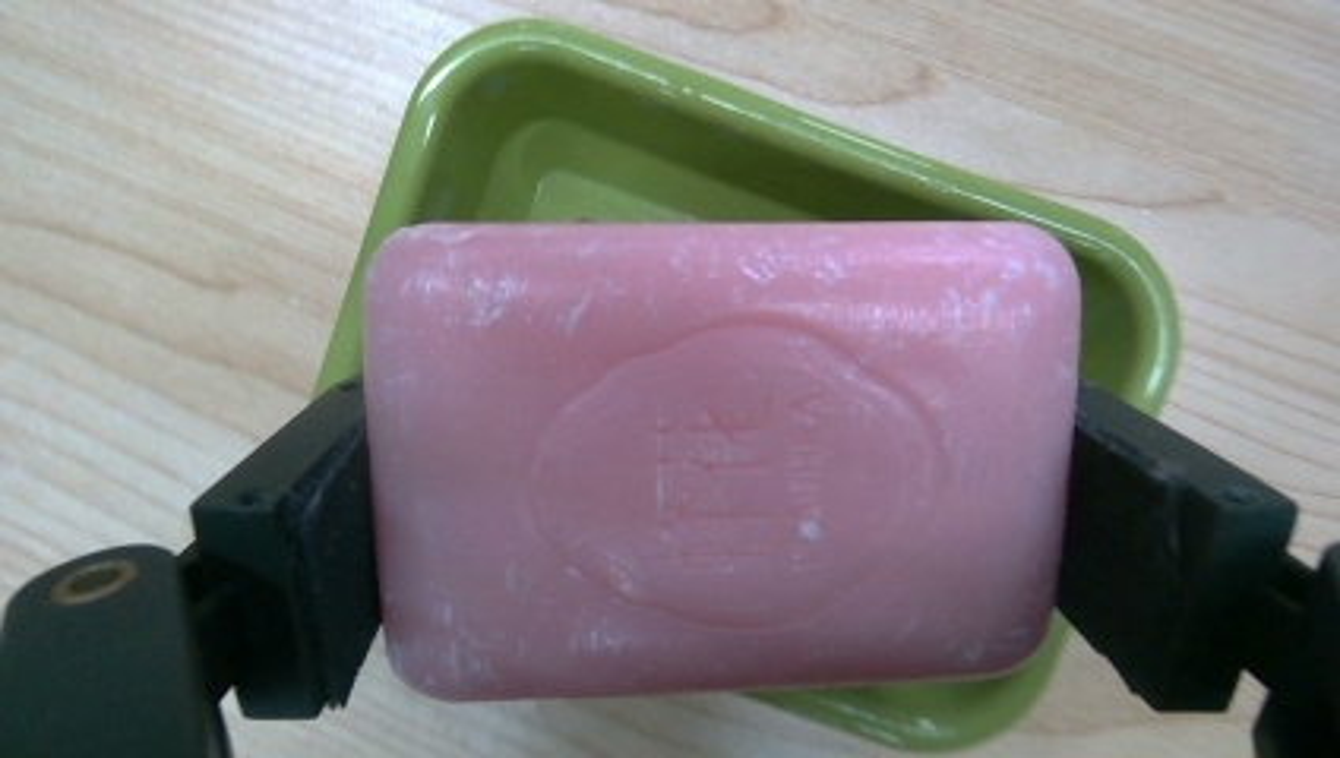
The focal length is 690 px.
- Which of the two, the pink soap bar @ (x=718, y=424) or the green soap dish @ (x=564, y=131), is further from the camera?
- Probably the green soap dish.
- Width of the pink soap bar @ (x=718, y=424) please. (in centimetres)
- 4.6 centimetres or so.
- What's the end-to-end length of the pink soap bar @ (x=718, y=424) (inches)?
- Roughly 2.8 inches.
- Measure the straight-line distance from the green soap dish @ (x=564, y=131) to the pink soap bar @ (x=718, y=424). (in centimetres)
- Roughly 7.4 centimetres in a straight line.
